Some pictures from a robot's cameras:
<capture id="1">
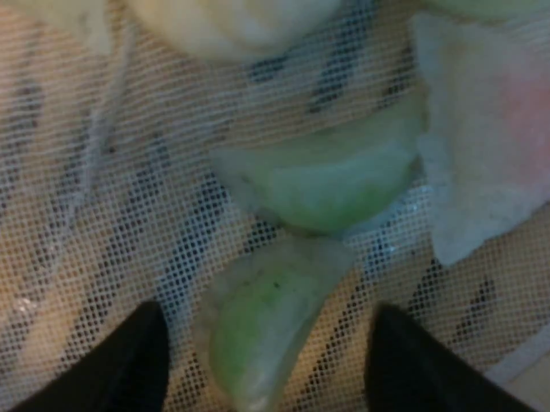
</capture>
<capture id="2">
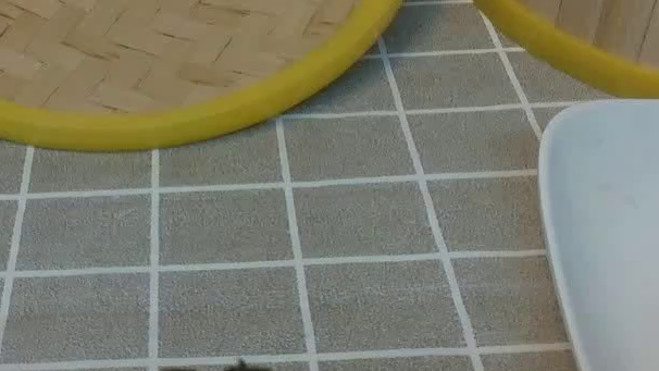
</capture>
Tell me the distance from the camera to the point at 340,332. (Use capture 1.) Roughly 0.117m.
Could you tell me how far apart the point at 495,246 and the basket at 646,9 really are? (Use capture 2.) Roughly 0.110m.
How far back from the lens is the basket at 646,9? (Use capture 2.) Roughly 0.375m.
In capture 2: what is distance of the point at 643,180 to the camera Roughly 0.346m.
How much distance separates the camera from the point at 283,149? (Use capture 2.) Roughly 0.367m.
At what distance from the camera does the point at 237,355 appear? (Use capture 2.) Roughly 0.292m.
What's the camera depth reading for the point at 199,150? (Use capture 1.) Roughly 0.105m.
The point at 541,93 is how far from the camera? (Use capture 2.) Roughly 0.400m.
